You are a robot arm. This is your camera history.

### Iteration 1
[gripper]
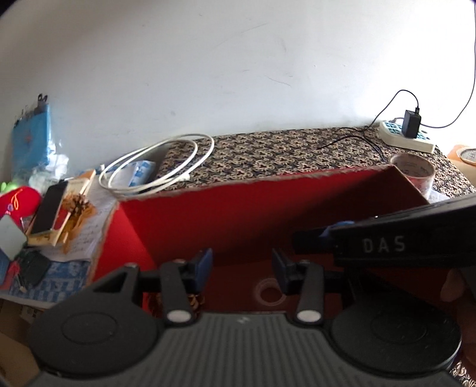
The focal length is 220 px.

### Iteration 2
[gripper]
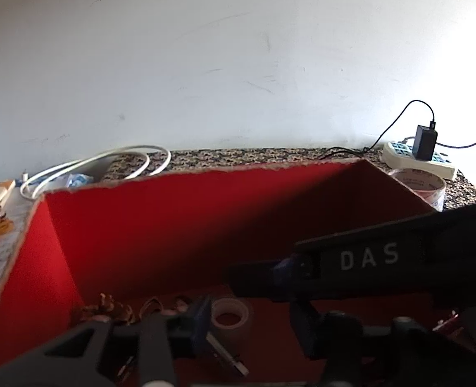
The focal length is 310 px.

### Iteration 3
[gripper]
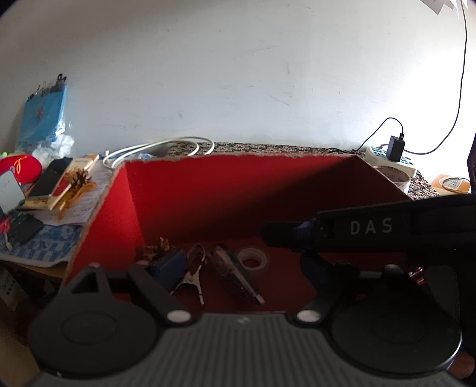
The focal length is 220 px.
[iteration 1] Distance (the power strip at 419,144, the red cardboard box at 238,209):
530 mm
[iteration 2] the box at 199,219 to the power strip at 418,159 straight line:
501 mm
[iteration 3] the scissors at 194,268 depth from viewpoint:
242 mm
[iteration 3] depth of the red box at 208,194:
248 mm
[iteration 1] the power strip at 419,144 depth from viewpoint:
428 mm
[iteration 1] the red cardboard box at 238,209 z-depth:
204 mm
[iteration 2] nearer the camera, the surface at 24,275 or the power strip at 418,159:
The surface at 24,275
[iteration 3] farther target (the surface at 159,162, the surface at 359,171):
The surface at 359,171
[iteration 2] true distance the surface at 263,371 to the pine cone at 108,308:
130 mm
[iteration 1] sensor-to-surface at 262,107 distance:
532 mm
